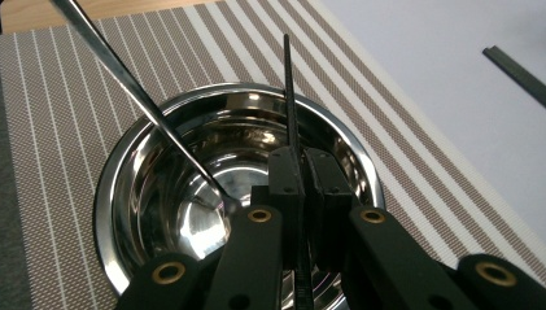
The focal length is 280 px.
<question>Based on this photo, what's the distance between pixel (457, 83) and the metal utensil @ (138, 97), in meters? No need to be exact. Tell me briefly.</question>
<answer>Straight-line distance, pixel (457, 83) to the metal utensil @ (138, 97): 0.29 m.</answer>
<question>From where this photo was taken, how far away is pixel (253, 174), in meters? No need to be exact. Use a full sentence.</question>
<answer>In this image, the depth of pixel (253, 174) is roughly 0.19 m.</answer>
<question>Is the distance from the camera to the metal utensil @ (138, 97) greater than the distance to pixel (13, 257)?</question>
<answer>no</answer>
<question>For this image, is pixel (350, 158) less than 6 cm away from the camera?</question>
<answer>no</answer>
